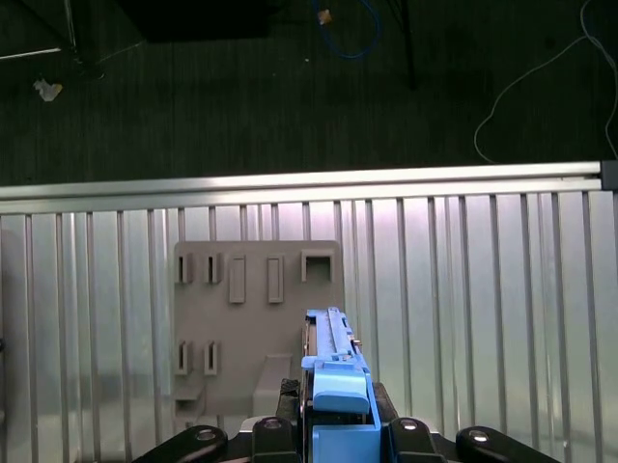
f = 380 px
Operator: Quick sanity check: the spot at (246, 366) more than 80cm out from the camera? Reply YES or NO.
Robot: NO.
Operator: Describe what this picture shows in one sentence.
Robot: A black robot gripper holds a blue object above a ribbed silver metal surface with a grey slotted board on it, and a dark floor with some cables lies beyond.
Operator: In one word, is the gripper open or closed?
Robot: Closed
Operator: Tell me which of the spot at (396, 44) and the grey slotted holder at (257, 329) is more distant from the lens.
Robot: The spot at (396, 44).
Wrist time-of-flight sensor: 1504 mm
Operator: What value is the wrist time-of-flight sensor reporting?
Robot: 1504 mm
Operator: What's the depth of the spot at (497, 402) in this frame (cm)?
Robot: 48.3cm.
Operator: distance camera the spot at (464, 289)
Measure in cm.
Robot: 48.5cm.
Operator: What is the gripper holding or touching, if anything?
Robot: A blue plastic object
